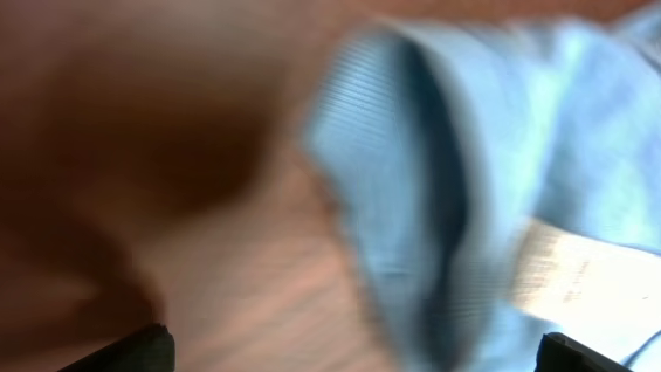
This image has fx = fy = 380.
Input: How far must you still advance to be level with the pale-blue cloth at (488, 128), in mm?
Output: 50 mm
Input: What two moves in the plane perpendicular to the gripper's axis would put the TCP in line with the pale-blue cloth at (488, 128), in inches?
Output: 1.7 in right and 1.7 in up
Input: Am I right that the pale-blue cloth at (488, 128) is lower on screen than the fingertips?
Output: no
